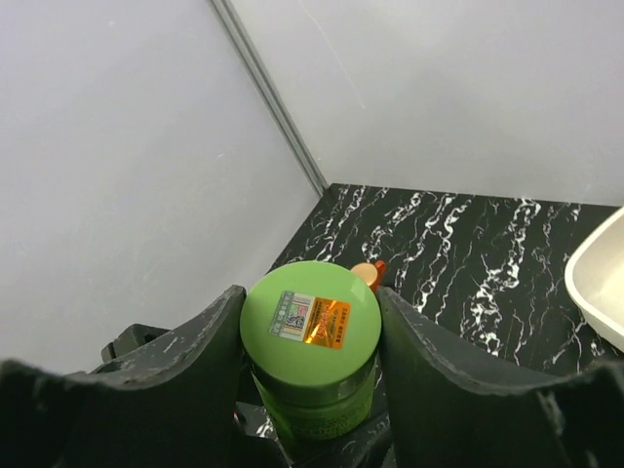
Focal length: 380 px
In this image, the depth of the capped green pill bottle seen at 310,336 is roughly 4.9 inches.
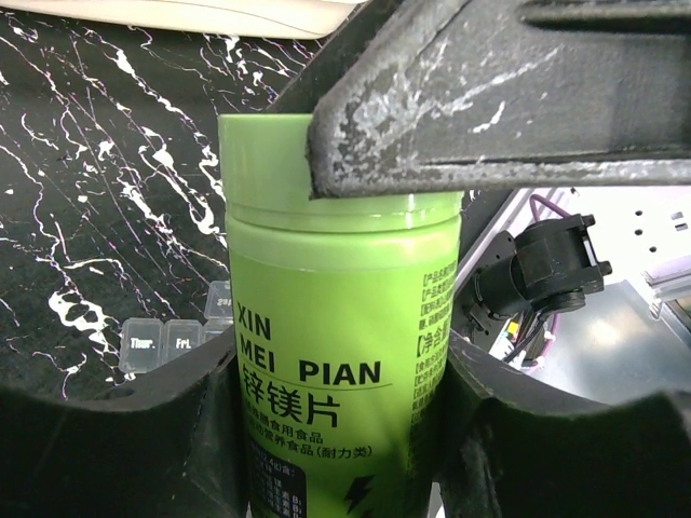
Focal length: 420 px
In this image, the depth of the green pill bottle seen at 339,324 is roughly 2.9 inches.
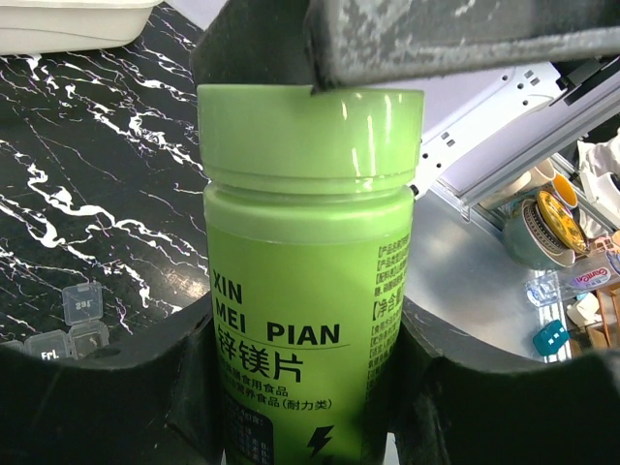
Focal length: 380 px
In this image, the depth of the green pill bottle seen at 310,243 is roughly 2.7 inches.
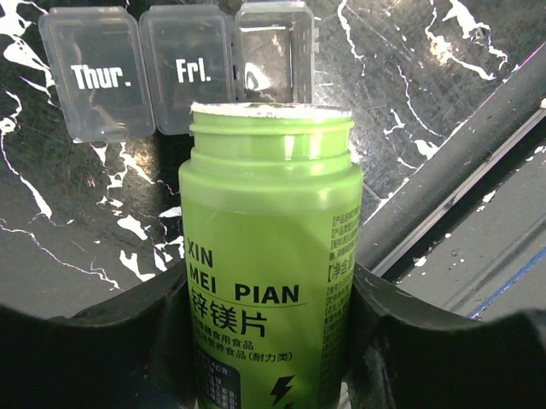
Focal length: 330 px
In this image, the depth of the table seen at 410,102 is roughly 5.9 inches.
